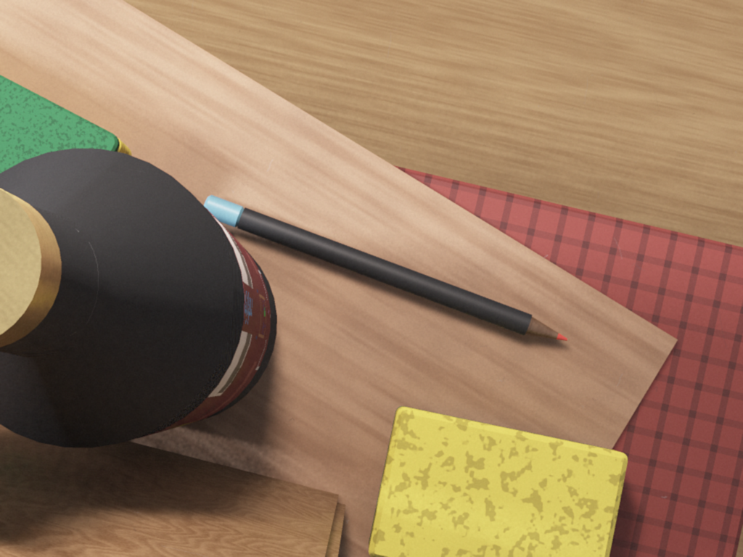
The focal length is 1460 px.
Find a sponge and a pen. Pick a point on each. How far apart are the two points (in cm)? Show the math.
Sponge: pixel (493, 492), depth: about 52.6 cm
Pen: pixel (378, 269), depth: about 54.9 cm
Offset in the image plane: about 9.0 cm
Depth offset = 54.9 - 52.6 = 2.3 cm
Straight-line distance = sqrt(offset in the image plane^2 + depth offset^2) = sqrt(9.0^2 + 2.3^2) = 9.3 cm
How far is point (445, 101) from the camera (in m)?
1.387
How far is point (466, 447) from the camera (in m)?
0.527
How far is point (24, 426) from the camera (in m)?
0.360
